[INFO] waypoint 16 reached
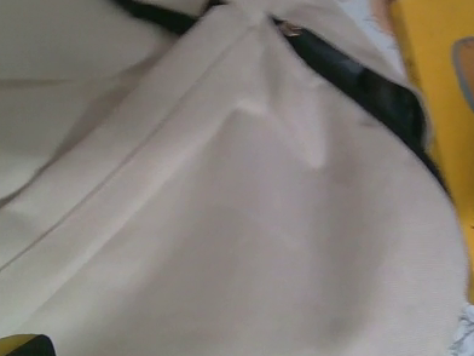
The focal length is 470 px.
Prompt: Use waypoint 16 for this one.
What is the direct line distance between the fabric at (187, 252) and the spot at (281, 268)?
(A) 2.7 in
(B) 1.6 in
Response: (B) 1.6 in

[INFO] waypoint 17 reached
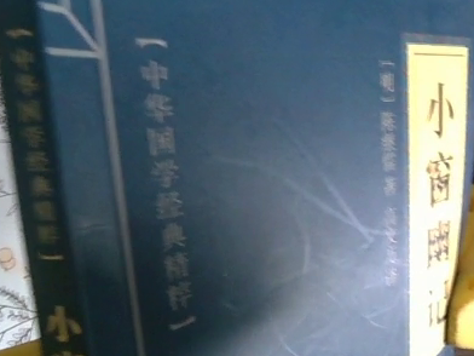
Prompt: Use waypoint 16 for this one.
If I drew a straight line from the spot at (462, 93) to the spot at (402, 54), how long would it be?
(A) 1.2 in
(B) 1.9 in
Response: (B) 1.9 in

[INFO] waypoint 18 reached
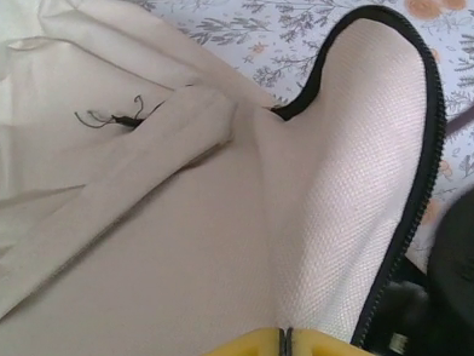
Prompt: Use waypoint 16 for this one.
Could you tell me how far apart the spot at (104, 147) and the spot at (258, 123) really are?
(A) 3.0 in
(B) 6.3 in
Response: (A) 3.0 in

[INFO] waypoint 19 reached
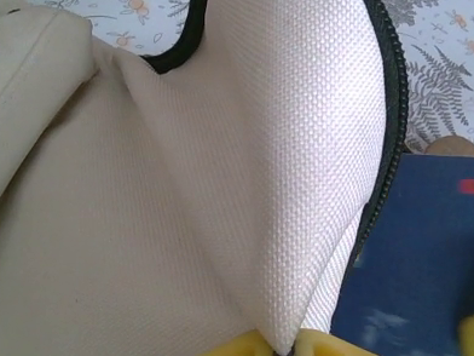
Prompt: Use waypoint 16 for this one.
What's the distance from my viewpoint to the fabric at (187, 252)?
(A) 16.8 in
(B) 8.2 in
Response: (B) 8.2 in

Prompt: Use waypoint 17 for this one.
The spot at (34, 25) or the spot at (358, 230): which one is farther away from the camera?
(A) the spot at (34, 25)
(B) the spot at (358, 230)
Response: (B) the spot at (358, 230)

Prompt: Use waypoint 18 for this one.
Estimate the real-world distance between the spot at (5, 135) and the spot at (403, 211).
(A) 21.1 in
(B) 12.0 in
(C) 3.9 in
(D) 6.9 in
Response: (B) 12.0 in

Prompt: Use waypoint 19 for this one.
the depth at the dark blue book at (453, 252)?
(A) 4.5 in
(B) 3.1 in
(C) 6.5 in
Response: (C) 6.5 in

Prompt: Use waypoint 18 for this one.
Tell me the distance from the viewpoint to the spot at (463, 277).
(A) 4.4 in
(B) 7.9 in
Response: (A) 4.4 in

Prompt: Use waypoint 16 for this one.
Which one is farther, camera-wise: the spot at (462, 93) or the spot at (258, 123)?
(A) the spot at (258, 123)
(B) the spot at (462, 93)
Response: (B) the spot at (462, 93)

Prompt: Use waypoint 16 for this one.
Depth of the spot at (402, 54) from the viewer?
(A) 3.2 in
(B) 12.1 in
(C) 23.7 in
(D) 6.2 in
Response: (B) 12.1 in

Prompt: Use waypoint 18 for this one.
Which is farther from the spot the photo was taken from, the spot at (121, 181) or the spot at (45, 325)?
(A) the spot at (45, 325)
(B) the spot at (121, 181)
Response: (B) the spot at (121, 181)

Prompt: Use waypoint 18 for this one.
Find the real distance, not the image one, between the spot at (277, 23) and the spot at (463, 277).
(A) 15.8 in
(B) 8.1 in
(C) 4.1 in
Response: (A) 15.8 in

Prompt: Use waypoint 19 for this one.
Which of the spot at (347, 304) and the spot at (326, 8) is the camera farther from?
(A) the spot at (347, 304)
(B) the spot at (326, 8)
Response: (A) the spot at (347, 304)

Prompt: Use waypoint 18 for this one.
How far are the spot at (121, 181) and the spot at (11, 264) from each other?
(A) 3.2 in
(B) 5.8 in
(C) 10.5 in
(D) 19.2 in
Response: (A) 3.2 in

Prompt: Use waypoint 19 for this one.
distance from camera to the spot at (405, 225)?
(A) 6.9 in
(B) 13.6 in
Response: (A) 6.9 in

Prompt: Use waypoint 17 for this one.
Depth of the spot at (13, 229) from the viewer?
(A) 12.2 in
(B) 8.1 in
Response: (A) 12.2 in

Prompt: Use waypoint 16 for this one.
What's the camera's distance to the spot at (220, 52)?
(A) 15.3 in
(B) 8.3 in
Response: (B) 8.3 in

